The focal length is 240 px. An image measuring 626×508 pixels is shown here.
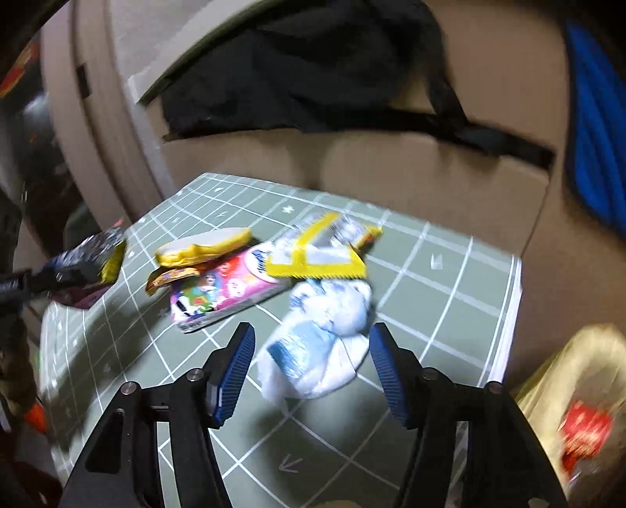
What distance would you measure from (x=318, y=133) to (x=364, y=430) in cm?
30.4

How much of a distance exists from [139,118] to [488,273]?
936 mm

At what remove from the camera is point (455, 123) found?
0.157m

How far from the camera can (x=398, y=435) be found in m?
0.112

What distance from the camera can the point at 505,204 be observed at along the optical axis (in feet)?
0.559

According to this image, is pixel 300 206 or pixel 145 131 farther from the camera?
pixel 145 131

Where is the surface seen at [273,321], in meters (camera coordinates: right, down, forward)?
(-0.031, 0.046, 0.190)

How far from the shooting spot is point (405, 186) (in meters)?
0.240

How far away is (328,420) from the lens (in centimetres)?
12.8

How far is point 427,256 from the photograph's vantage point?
0.679 feet

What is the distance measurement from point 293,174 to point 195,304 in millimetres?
242

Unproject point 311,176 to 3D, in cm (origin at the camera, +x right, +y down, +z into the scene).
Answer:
(-0.1, -12.4, 32.4)

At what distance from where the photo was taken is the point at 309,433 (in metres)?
0.123

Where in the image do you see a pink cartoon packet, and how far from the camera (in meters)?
(227,289), 0.193 meters

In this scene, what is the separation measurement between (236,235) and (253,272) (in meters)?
0.040

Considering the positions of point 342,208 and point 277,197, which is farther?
point 277,197

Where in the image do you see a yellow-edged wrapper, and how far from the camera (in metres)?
(313, 258), 0.182 metres

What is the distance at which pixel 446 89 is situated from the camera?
131mm

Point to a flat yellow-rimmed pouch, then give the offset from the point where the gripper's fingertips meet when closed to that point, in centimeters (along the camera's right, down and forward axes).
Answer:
(204,244), offset (-9.7, -5.5, 6.9)

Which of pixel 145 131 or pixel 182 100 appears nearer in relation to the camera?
pixel 182 100
